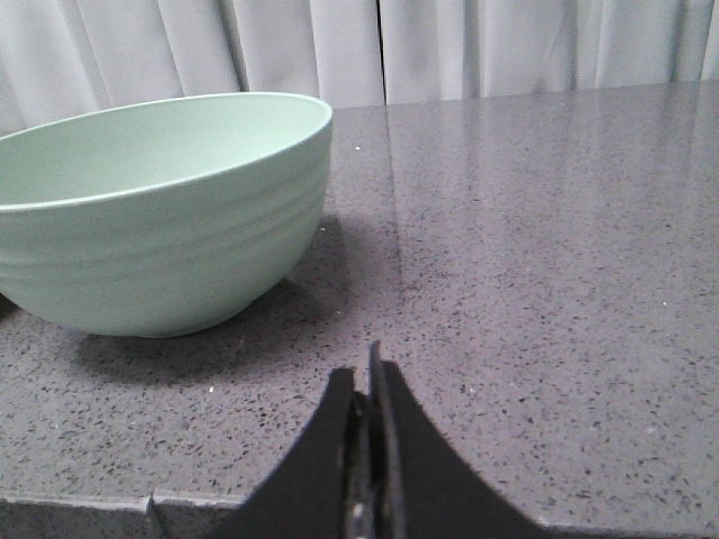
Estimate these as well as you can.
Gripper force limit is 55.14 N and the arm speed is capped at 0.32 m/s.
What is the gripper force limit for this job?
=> 55.14 N
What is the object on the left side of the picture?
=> A pale green bowl.
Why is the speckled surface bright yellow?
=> The speckled surface isn't bright yellow; it's a greyish colour.
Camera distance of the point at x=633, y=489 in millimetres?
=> 184 mm
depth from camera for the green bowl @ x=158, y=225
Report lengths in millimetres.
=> 212 mm
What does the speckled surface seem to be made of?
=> It looks like stone, perhaps granite.
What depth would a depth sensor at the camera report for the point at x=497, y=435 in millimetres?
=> 210 mm
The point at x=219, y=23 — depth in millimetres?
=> 742 mm
